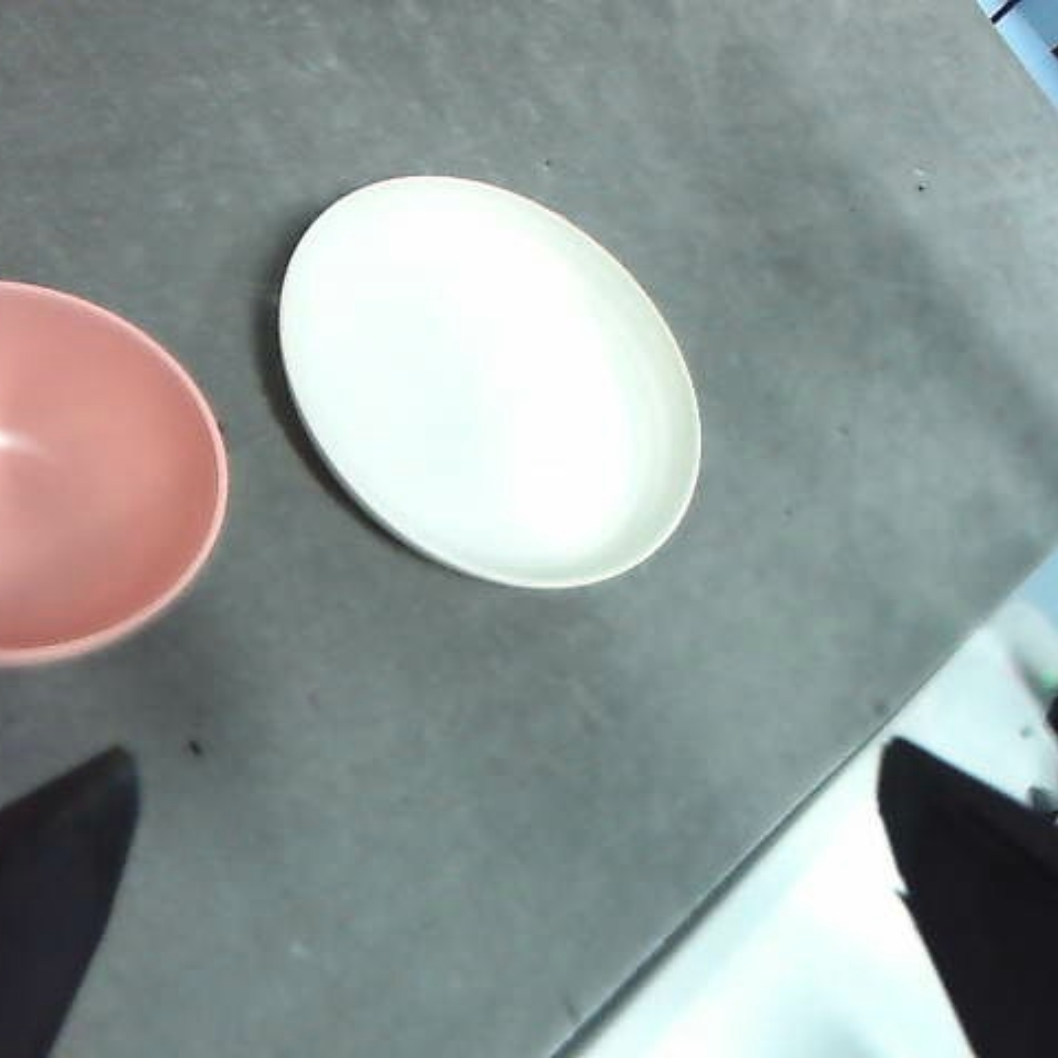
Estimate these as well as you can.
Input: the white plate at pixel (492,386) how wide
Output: About 20.2 centimetres
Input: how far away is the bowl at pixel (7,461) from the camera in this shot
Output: About 34.0 centimetres
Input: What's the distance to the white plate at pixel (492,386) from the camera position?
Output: About 45.2 centimetres
